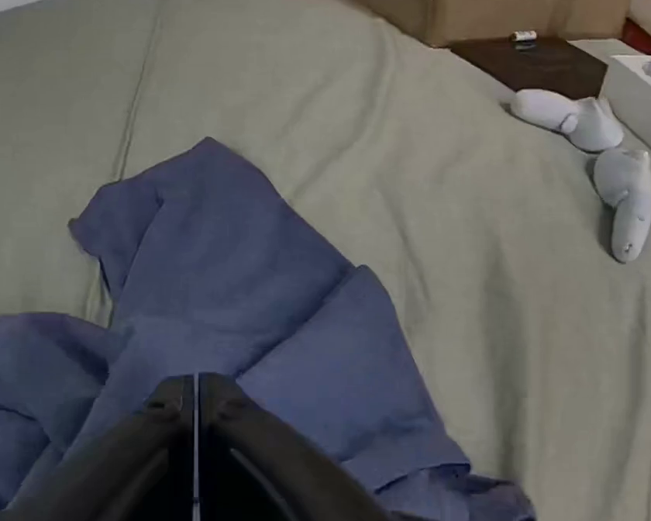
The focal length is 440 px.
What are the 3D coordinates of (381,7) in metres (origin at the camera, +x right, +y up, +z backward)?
(0.109, 0.383, -0.617)

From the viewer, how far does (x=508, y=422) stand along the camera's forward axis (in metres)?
0.24

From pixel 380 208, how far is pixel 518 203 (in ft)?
0.41

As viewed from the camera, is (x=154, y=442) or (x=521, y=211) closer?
(x=154, y=442)

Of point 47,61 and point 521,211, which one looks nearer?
point 521,211

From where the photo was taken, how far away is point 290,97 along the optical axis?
1.403 feet

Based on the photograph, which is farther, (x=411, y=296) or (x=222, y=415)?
(x=411, y=296)

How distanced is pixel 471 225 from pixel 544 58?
40.2cm

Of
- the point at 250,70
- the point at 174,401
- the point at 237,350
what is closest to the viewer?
the point at 174,401

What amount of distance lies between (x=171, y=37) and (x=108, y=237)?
37.7cm

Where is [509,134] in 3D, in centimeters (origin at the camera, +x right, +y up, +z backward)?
(19.3, 11.8, -42.1)

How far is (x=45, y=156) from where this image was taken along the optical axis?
1.136 ft

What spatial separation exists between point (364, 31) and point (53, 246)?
0.49 m

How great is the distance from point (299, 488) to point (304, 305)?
199 mm

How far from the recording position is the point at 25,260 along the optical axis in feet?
0.89

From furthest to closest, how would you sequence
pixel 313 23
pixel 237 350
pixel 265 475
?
pixel 313 23
pixel 237 350
pixel 265 475

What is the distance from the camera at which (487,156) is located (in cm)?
39.3

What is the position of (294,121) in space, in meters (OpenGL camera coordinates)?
(-0.026, 0.130, -0.401)

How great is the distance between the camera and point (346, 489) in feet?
0.23

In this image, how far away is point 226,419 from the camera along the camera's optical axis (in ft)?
0.28

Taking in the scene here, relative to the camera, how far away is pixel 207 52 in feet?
1.61

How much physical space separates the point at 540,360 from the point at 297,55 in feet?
1.37

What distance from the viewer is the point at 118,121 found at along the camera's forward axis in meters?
0.39
